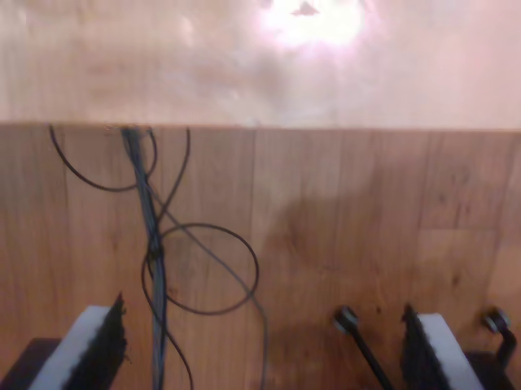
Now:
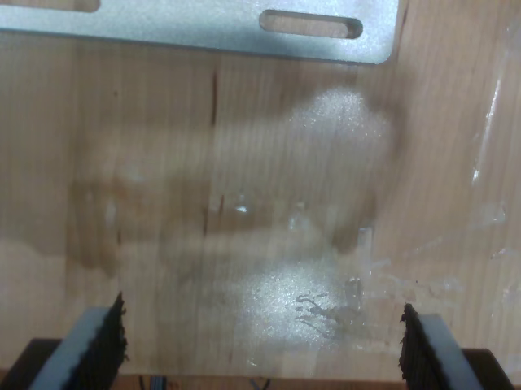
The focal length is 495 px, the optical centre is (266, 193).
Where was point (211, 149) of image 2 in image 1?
out of view
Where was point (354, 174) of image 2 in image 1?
out of view
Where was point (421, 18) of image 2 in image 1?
out of view
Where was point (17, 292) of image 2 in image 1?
out of view
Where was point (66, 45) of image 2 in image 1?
out of view
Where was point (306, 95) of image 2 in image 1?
out of view
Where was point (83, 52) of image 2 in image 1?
out of view
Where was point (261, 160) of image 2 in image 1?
out of view
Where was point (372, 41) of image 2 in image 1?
out of view
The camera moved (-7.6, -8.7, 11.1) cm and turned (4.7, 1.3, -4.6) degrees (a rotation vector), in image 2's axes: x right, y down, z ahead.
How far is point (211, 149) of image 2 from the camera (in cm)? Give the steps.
Match in image 1: out of view, so can't triangulate
Estimated depth ≈ 16.3 cm
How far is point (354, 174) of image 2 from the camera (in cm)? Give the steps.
Match in image 1: out of view, so can't triangulate
Estimated depth ≈ 17.1 cm
